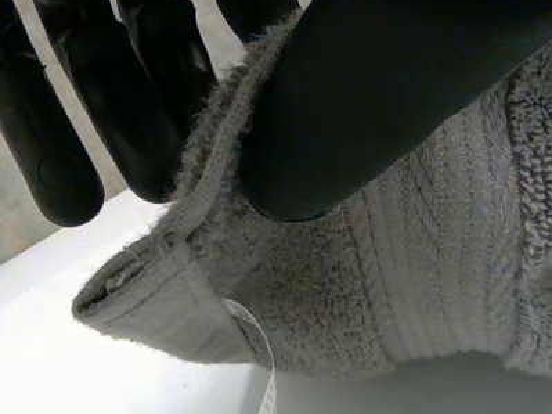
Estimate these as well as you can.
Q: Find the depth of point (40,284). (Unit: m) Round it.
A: That's 0.53 m.
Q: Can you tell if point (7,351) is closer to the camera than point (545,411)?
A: No.
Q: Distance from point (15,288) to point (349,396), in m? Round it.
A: My estimate is 0.45 m.
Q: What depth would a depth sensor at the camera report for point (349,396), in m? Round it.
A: It's roughly 0.23 m from the lens.
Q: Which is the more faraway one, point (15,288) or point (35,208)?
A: Point (35,208), by depth.
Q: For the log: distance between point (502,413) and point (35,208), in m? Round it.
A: Roughly 0.60 m in a straight line.
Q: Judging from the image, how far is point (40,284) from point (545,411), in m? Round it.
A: I'd say 0.47 m.
